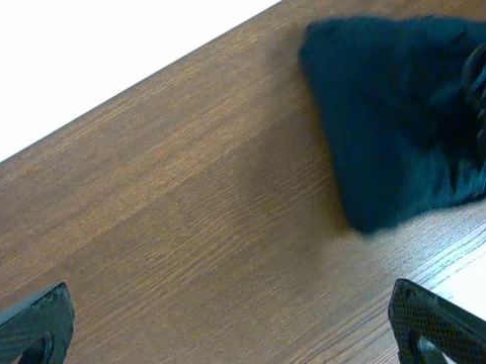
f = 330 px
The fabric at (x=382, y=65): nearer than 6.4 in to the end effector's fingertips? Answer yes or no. No
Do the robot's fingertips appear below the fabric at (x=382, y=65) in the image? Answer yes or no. Yes
